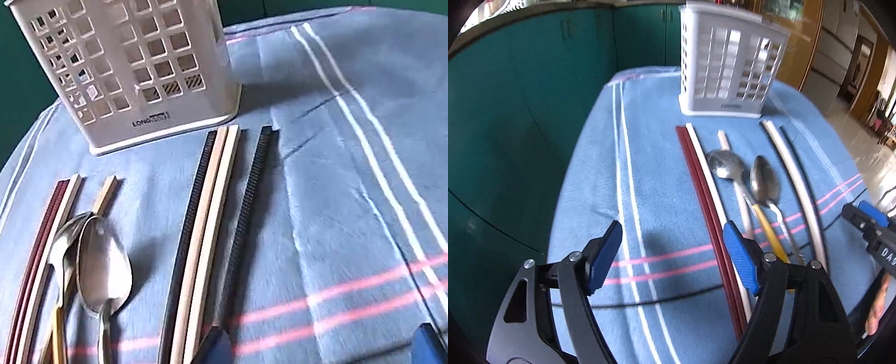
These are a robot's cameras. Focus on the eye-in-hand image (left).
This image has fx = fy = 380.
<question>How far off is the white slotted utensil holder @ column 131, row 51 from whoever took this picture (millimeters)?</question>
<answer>254</answer>
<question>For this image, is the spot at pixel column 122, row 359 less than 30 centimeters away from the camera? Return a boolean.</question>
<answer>True</answer>
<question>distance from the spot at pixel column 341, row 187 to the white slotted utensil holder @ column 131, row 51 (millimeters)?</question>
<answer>173</answer>
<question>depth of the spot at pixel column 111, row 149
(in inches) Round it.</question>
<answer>12</answer>
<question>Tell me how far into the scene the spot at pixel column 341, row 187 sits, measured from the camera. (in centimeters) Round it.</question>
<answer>21</answer>
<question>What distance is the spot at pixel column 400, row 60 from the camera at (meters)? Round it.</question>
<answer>0.29</answer>
